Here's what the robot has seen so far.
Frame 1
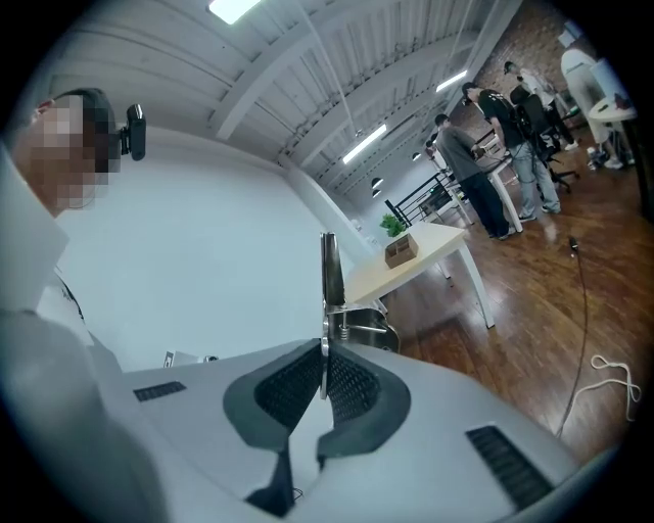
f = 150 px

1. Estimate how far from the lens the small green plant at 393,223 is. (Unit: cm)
116cm.
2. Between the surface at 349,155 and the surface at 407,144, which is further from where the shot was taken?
The surface at 407,144.
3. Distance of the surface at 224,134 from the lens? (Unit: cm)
106cm.
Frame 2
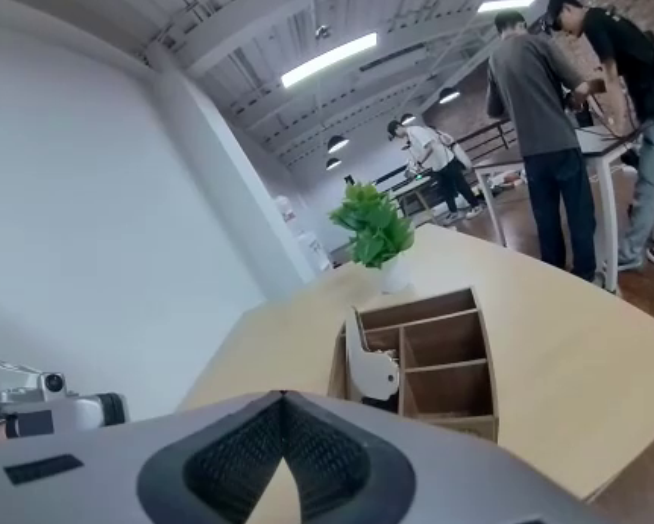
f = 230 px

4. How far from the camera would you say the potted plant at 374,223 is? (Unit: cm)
53cm.
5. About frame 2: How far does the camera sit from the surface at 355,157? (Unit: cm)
526cm.
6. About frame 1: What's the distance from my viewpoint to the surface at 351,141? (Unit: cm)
313cm.
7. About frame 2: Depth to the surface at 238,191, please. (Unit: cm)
147cm.
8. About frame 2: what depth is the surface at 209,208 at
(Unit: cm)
134cm.
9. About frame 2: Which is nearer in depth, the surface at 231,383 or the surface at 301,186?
The surface at 231,383.
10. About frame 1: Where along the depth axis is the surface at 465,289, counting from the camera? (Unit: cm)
117cm.
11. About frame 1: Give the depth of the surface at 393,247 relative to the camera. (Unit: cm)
97cm.
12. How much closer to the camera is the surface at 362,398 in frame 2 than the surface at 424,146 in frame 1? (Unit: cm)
436cm.
